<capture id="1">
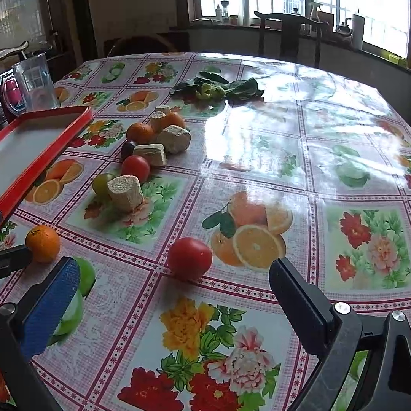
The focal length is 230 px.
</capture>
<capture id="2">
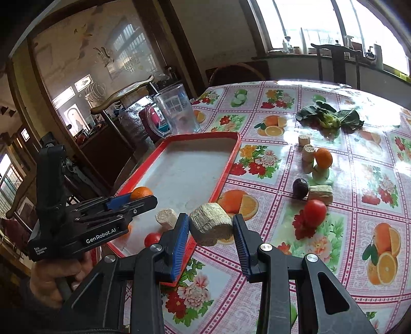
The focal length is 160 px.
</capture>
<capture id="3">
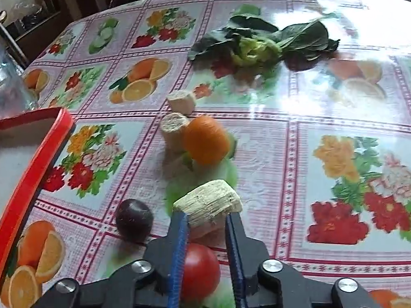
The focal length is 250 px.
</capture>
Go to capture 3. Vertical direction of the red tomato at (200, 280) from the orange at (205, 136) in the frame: down
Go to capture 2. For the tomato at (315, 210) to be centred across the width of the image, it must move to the left.
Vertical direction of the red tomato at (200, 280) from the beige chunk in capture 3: down
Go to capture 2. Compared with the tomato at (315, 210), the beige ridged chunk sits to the left in the photo.
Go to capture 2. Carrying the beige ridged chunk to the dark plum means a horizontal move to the right in the frame.
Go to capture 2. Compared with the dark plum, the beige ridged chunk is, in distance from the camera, closer.
